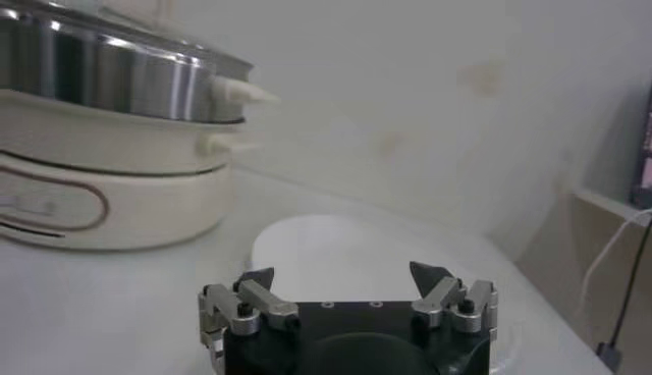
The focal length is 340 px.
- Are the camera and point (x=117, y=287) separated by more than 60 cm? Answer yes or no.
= No.
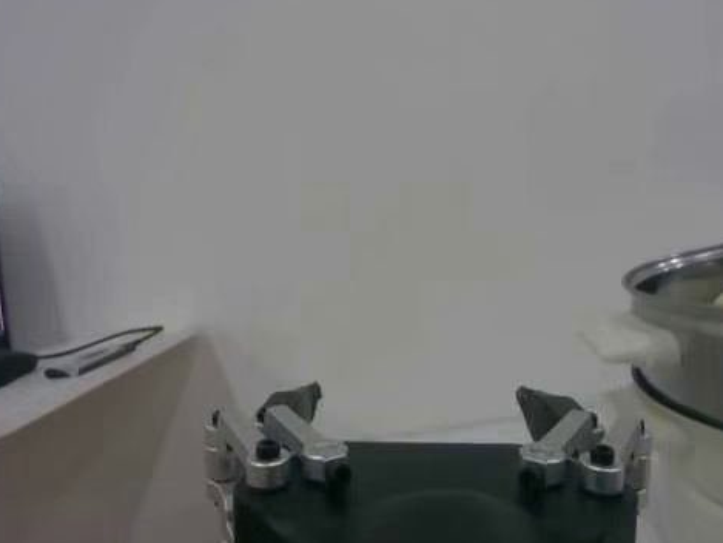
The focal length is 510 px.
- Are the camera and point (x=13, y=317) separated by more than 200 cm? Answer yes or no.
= No.
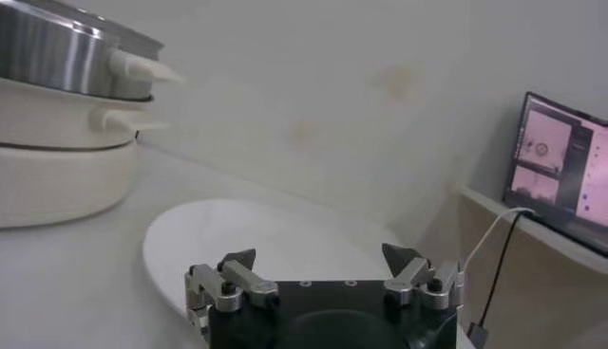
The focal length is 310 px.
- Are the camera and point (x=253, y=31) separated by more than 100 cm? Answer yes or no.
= No.
